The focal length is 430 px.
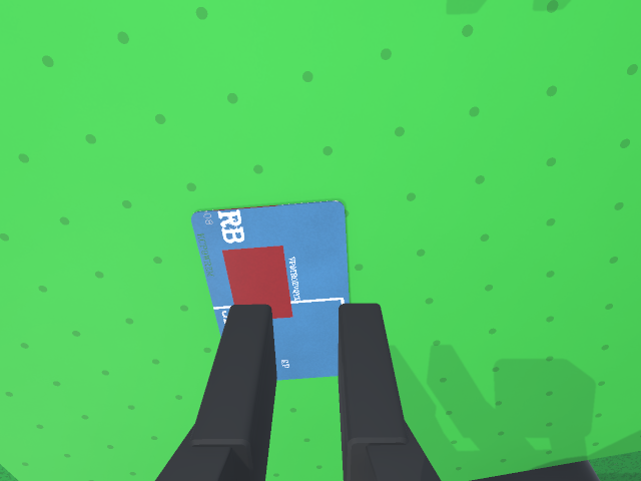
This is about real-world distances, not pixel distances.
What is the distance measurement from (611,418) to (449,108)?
0.185 m

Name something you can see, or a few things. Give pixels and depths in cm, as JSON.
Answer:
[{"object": "card", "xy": [281, 276], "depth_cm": 16.5}]

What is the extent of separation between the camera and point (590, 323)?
18.3 centimetres

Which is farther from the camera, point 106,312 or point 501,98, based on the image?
point 106,312

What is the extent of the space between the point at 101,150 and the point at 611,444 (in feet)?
0.901

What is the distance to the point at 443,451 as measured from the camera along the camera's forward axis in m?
0.225

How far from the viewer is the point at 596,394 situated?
0.676ft

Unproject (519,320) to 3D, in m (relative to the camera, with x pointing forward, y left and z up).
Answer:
(0.181, -0.083, -0.033)

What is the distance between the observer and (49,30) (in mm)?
121

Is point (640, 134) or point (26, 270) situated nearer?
point (640, 134)

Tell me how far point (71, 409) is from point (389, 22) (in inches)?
8.27

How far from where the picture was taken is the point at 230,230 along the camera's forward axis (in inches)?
6.08

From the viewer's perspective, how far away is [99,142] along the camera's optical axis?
13.8cm

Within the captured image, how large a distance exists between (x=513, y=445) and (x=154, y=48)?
0.789 feet

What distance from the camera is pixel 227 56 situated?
0.126 m

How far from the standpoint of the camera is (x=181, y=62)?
12.7 cm

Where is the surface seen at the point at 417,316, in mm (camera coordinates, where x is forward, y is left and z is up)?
(178, -40, -31)
